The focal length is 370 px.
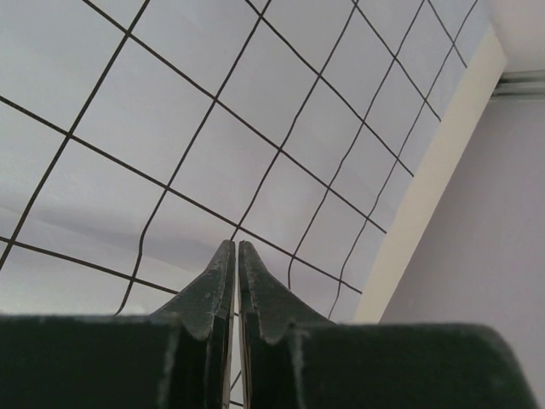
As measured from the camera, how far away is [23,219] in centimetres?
23.2

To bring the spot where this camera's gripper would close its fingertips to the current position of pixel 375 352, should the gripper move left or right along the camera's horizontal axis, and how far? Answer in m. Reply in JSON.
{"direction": "right", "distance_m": 0.024}

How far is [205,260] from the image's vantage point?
32.1cm

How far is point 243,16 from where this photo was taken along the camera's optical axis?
29.8 centimetres

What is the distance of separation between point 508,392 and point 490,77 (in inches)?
24.81

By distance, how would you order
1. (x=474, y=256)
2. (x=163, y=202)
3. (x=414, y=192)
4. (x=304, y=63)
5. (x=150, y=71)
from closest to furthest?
(x=150, y=71) < (x=163, y=202) < (x=304, y=63) < (x=414, y=192) < (x=474, y=256)

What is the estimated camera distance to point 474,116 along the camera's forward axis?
0.55 m

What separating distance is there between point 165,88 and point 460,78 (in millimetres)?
411

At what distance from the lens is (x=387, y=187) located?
18.17 inches

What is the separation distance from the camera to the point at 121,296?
10.80 inches

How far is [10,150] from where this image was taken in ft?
0.72

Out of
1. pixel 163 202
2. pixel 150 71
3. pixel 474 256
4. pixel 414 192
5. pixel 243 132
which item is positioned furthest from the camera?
pixel 474 256

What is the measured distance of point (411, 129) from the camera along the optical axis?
1.529 feet

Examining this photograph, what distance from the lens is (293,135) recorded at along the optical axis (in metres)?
0.36

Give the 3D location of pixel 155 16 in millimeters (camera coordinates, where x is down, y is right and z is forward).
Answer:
(-135, -85, 257)

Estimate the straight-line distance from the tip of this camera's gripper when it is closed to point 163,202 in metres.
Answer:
0.16

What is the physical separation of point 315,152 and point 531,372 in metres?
0.36

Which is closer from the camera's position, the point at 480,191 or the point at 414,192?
the point at 414,192

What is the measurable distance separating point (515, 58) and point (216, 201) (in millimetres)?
522

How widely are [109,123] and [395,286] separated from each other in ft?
1.40

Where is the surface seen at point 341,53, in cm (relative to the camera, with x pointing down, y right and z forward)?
(-15.0, 6.8, 37.1)

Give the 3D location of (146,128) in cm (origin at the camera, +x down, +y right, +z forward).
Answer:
(-5.8, -9.6, 27.0)

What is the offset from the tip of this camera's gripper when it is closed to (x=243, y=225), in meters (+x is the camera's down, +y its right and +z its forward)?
(0.003, -0.013, 0.194)

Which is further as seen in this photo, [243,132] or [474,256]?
[474,256]

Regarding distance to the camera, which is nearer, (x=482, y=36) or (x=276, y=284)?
(x=276, y=284)

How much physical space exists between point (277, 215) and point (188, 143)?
0.387 ft

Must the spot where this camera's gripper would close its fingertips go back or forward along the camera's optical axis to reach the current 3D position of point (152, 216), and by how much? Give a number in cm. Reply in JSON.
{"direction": "forward", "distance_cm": 13.7}
